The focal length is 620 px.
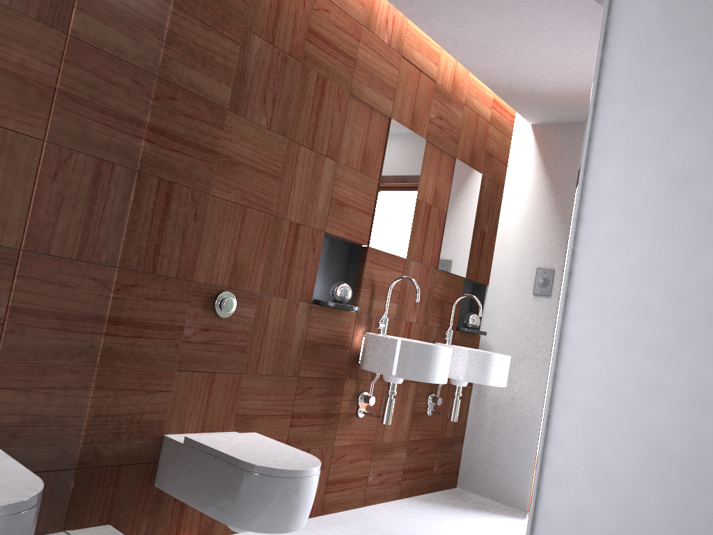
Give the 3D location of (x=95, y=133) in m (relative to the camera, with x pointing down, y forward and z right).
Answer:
(-0.41, 1.87, -0.79)

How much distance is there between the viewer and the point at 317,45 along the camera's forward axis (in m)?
1.55

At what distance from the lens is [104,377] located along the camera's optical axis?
1902 millimetres

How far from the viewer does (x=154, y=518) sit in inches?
64.4

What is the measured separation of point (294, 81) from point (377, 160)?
0.38 meters

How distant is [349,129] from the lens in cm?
144

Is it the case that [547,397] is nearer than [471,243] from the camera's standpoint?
Yes

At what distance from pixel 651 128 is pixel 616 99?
8 centimetres

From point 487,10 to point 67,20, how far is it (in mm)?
1241

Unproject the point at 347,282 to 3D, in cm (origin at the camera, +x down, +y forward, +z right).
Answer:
(3, 136, -2)

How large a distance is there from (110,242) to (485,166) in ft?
4.17

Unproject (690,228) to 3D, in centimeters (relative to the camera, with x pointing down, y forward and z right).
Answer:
(-6, 97, 52)

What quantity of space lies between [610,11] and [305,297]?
84 centimetres

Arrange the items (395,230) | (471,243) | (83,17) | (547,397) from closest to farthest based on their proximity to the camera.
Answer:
1. (547,397)
2. (471,243)
3. (395,230)
4. (83,17)

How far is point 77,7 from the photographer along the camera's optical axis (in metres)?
1.80

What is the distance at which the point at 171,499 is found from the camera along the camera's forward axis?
1.61 m

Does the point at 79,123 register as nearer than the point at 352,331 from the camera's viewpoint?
No

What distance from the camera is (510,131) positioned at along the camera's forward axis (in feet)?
3.85

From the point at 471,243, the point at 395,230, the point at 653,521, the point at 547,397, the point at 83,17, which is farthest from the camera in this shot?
the point at 83,17

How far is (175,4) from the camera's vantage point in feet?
6.62

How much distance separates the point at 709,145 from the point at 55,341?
1.73 metres

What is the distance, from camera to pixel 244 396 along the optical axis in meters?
1.50

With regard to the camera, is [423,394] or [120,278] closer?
[423,394]
